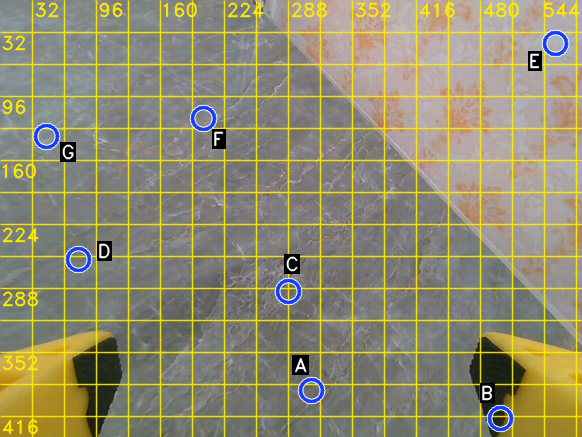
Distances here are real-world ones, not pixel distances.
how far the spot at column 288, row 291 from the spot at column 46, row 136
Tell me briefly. 20.7cm
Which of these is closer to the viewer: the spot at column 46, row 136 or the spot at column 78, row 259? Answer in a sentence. I'd say the spot at column 78, row 259.
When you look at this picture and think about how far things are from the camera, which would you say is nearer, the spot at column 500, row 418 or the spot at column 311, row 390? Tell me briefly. The spot at column 500, row 418, I think.
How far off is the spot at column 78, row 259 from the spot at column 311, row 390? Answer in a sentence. It comes to 15.5cm.
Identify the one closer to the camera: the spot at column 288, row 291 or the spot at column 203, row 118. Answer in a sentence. It looks like the spot at column 288, row 291 is nearer.
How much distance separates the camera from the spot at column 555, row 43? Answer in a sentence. That's 24.8cm.
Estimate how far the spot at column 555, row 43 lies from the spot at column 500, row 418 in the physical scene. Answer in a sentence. I'd say 27.3cm.
